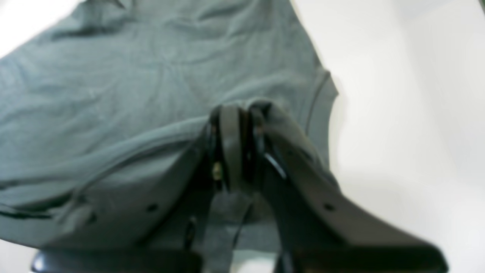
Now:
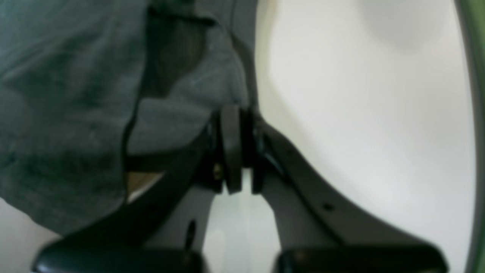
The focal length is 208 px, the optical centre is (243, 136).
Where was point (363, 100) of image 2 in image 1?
[470, 244]
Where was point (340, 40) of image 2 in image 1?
[433, 180]
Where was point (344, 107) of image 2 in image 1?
[450, 252]
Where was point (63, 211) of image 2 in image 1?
out of view
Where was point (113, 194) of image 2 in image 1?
out of view
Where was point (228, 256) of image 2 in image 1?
out of view
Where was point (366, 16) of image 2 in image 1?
[457, 155]
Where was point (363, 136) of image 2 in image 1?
out of view
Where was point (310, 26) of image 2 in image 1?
[398, 166]
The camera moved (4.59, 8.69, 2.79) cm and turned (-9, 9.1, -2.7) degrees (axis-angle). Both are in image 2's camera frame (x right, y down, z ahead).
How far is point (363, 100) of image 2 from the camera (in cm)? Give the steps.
Same point in image 1: (470, 244)
Lens distortion: too large to triangulate
Depth by eye ~ 15.4 cm
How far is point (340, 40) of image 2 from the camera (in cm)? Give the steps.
Same point in image 1: (433, 180)
Lens distortion: small
Without the rotation = (433, 180) rotated by (9, -9.1, 2.7) degrees = (375, 151)
Shift in y = 151 - 40 = 111 px
Pixels from centre = 151 - 136 = 15 px
Depth = (focal length * move down - pixels from centre * move ahead) / shift = (208 * 8.69 - 15 * 2.79) / 111 = (1807.52 - 41.85) / 111 = 1765.67 / 111 = 15.9 cm
